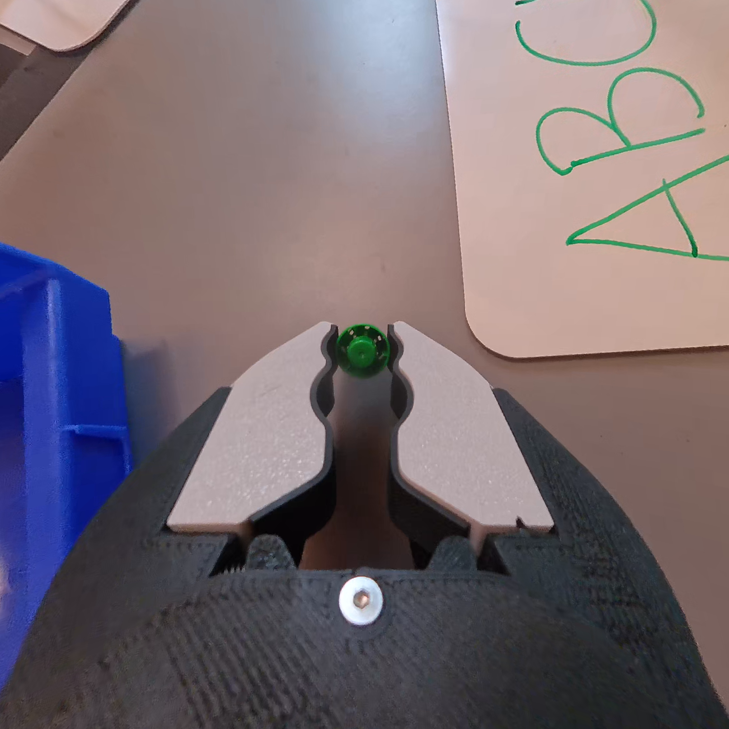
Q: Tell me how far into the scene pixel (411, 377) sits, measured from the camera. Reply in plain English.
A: Close to 9.9 centimeters.
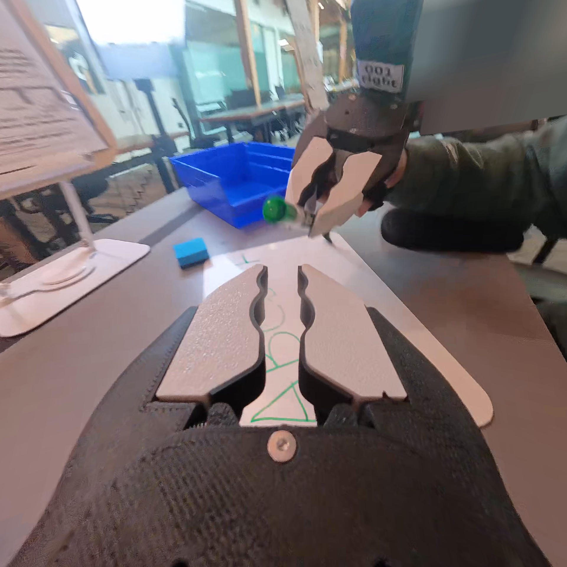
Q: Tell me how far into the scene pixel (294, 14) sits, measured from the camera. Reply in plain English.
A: Close to 84.6 centimeters.
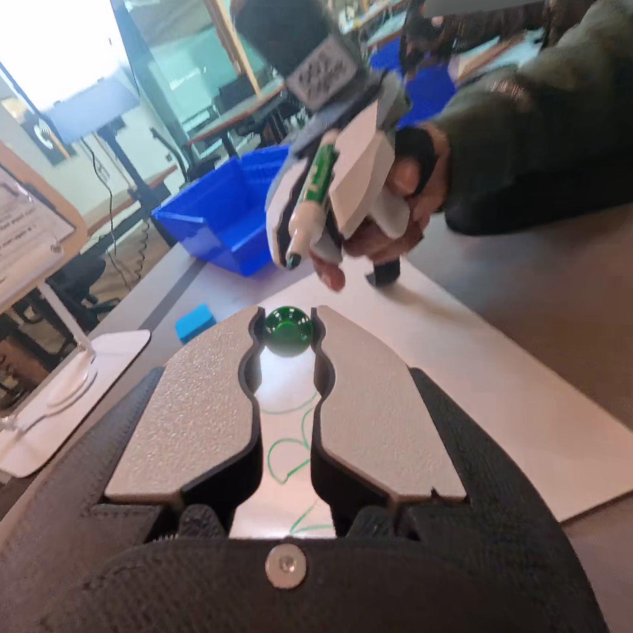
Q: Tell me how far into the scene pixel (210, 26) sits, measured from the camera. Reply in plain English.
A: Close to 504.5 centimeters.
